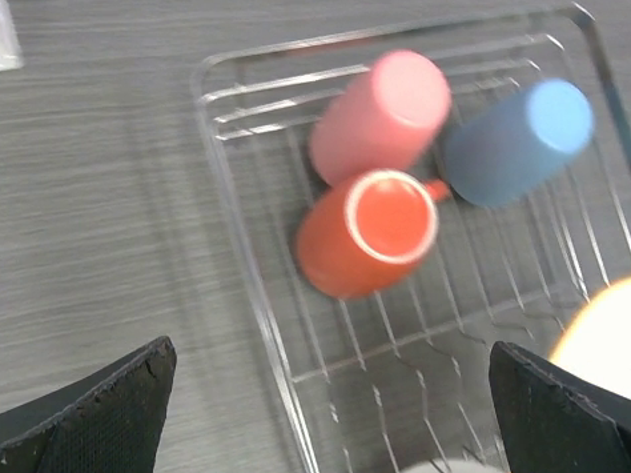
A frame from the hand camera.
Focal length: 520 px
> To push the light blue cup seen at 509,149 aside, should the gripper travel along the right or left part of the frame?
right
> Taking x to grow rightward, would the offset dx = x_object - x_centre for the light blue cup seen at 509,149 be negative or positive?
positive
> For a loop over y counting up from 0 in top-left-origin pixel coordinates, which is reached first, the light blue cup seen at 509,149 or the mug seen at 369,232?
the light blue cup
